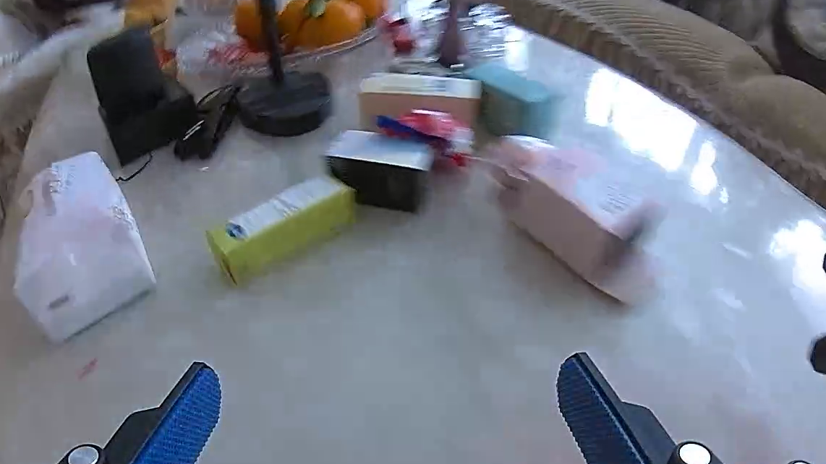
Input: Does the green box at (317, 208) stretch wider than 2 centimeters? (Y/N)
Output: Y
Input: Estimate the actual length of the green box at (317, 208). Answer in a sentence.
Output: End to end, the green box at (317, 208) spans about 10.0 centimeters.
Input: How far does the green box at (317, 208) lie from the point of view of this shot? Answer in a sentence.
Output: The z-distance from the camera to the green box at (317, 208) is 28.3 centimeters.
